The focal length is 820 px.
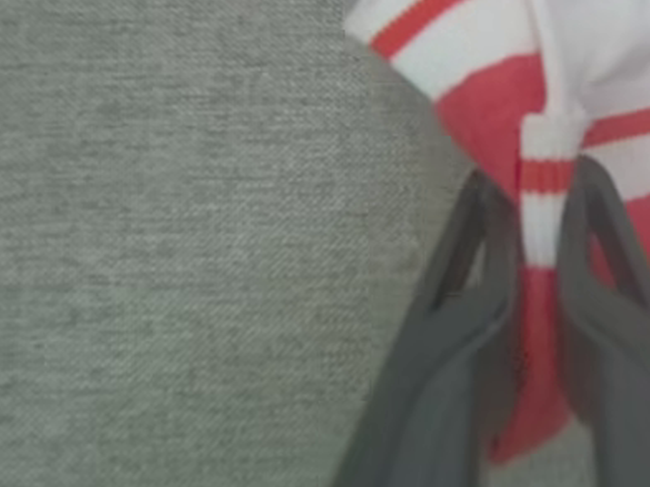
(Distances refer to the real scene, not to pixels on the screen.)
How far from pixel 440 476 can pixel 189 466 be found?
3.45 inches

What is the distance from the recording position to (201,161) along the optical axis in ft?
0.50

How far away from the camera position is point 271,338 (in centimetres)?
14.7

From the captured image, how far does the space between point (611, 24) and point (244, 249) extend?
0.07m

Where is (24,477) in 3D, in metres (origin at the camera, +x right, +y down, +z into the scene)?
(-0.045, 0.035, 0.151)

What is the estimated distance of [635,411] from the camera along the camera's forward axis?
0.218ft

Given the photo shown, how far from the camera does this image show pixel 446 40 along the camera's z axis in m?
0.11

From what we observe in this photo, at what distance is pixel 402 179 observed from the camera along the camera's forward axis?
148 mm

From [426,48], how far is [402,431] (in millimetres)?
60

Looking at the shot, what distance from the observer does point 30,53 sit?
160 mm

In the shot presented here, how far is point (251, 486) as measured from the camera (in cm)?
14.6

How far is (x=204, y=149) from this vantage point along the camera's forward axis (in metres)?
0.15

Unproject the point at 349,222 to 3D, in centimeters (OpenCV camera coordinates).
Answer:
(0.4, -0.4, 14.8)

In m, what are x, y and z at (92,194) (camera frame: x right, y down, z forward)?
(-0.038, -0.009, 0.155)

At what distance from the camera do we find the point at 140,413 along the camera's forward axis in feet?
0.49

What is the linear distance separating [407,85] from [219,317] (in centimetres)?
5.1
